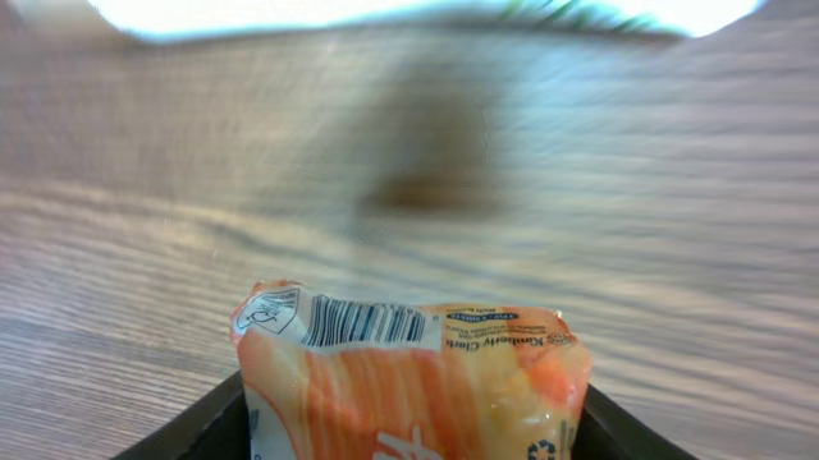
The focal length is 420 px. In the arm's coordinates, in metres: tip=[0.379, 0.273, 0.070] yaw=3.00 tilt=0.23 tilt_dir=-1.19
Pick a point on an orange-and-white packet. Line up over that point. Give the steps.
Orange-and-white packet: at (422, 382)
Going straight down, the gripper lands at: (428, 272)
Gap right in the picture ≈ 0.006 m
Gap up in the picture ≈ 0.019 m (as if seen from straight overhead; perspective puts the point's pixel below the landing spot)
Picture right, in the arm's axes = (cos(yaw), sin(yaw)) = (cos(3.00), sin(3.00)) = (-0.990, 0.141)
Picture up, in the arm's axes = (-sin(yaw), cos(yaw)) = (-0.141, -0.990)
Move = gap right × picture right + gap up × picture up = 0.006 × (-0.990, 0.141) + 0.019 × (-0.141, -0.990) = (-0.009, -0.018) m
New position = tip + move = (0.379, 0.273) + (-0.009, -0.018) = (0.370, 0.255) m
Distance to move = √((-0.009)² + (-0.018)²) = 0.02012 m
Lined up already (within 0.02 m)? 0.02012 ≥ 0.02, so no
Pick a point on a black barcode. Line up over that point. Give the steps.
Black barcode: at (367, 323)
Going straight down, the gripper lands at: (428, 272)
Gap right in the picture ≈ -0.004 m
Gap up in the picture ≈ 0.025 m (as if seen from straight overhead; perspective puts the point's pixel below the landing spot)
Picture right, in the arm's axes = (cos(yaw), sin(yaw)) = (cos(3.00), sin(3.00)) = (-0.990, 0.141)
Picture up, in the arm's axes = (-sin(yaw), cos(yaw)) = (-0.141, -0.990)
Move = gap right × picture right + gap up × picture up = -0.004 × (-0.990, 0.141) + 0.025 × (-0.141, -0.990) = (0.000, -0.025) m
New position = tip + move = (0.379, 0.273) + (0.000, -0.025) = (0.379, 0.248) m
Distance to move = √(0.000² + (-0.025)²) = 0.025 m
Lined up already (within 0.02 m)? 0.025 ≥ 0.02, so no
